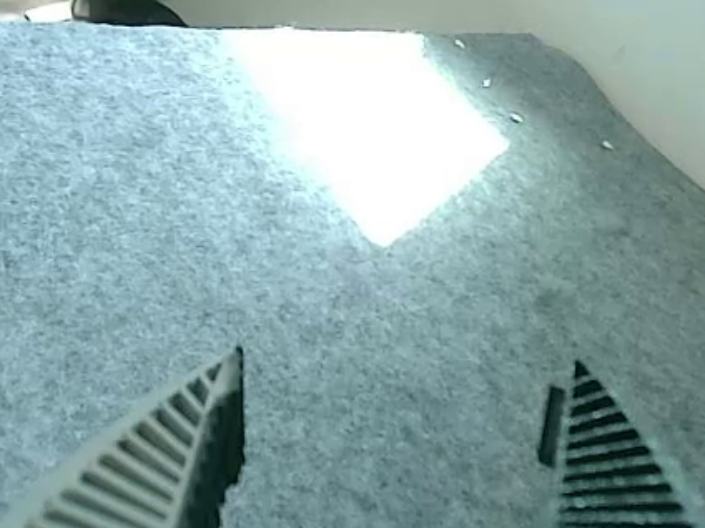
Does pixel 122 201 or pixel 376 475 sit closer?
pixel 376 475

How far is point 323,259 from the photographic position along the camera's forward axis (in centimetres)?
34.3

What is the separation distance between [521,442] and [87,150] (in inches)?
9.12

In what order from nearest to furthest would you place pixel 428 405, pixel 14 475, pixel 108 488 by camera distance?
pixel 108 488 → pixel 14 475 → pixel 428 405

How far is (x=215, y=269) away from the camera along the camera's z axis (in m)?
0.317

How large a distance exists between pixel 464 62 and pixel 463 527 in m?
0.365

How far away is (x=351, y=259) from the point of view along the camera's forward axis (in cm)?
35.0

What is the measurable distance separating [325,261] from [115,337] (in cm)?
10.5

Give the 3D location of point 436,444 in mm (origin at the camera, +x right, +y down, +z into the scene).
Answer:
(33, 72, 301)

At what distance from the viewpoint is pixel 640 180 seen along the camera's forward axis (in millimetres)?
532

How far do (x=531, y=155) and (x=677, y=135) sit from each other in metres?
0.164

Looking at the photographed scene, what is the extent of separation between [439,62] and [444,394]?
0.290 metres

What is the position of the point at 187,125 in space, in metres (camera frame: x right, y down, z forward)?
(-0.084, -0.070, 0.376)

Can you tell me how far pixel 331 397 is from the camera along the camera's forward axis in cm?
29.5

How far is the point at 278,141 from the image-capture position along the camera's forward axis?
392mm

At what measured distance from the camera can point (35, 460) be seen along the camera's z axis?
9.23 inches

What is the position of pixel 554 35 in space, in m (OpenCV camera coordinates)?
(0.173, -0.196, 0.648)

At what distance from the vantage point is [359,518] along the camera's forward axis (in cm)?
26.5

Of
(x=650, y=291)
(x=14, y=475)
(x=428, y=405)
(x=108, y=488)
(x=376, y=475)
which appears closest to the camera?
(x=108, y=488)

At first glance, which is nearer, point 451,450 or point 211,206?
point 451,450

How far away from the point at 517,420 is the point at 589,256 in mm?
149

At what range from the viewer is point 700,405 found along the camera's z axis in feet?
1.279

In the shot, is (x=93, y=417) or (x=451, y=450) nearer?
(x=93, y=417)
